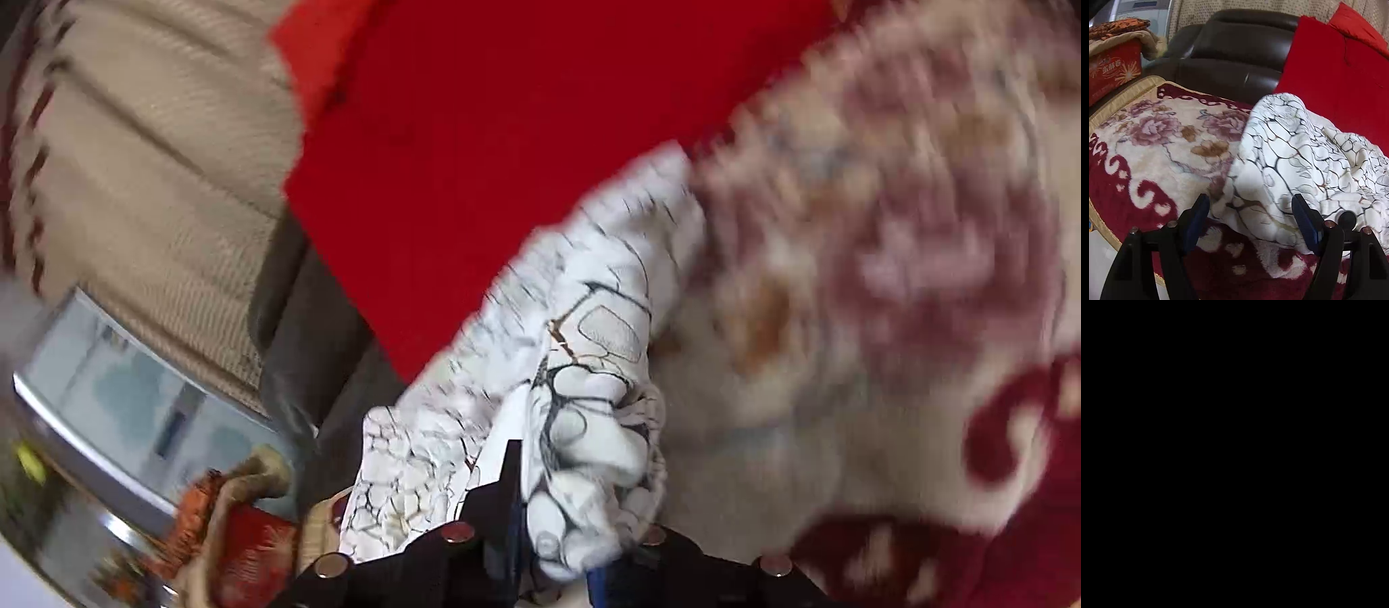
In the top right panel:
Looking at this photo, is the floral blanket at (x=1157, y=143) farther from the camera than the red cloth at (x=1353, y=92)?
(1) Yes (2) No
(2)
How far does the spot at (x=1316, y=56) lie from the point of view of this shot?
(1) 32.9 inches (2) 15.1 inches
(2)
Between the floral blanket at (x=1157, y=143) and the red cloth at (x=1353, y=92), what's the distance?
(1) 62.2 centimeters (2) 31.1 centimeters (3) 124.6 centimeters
(1)
